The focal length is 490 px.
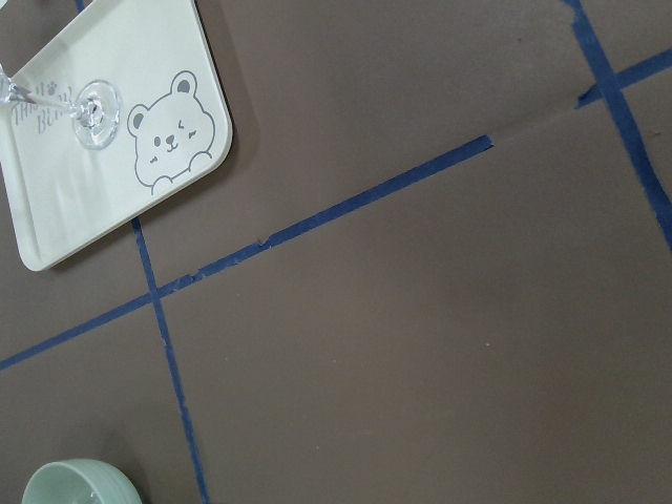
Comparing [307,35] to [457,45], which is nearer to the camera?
[457,45]

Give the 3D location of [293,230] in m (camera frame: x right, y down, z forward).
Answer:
(-0.035, -0.016, 0.384)

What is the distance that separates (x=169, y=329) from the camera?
0.444 meters

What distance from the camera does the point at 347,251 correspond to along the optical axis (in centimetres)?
36.1

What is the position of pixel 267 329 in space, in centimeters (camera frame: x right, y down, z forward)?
(-5.7, 6.4, 39.4)

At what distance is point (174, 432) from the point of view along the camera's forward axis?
0.439 metres

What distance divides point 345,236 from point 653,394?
0.702ft

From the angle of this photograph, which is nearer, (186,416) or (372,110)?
(372,110)

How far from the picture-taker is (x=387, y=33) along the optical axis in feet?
1.145

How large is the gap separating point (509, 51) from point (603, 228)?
0.125 m

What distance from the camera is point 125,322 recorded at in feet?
1.546

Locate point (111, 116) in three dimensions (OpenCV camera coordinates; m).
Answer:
(-0.223, -0.133, 0.480)

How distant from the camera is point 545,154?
299 mm

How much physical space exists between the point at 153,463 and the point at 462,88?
0.417 meters

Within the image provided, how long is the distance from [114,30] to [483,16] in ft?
1.192

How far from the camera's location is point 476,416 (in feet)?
1.039

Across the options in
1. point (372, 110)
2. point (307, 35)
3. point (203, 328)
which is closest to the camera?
point (372, 110)

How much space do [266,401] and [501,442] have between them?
0.183m

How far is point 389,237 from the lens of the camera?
347mm

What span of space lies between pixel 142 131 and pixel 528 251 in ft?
1.188

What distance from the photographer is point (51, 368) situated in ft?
1.717

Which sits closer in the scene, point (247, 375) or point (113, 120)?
point (247, 375)

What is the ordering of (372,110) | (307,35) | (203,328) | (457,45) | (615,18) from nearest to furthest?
(615,18) → (457,45) → (372,110) → (307,35) → (203,328)
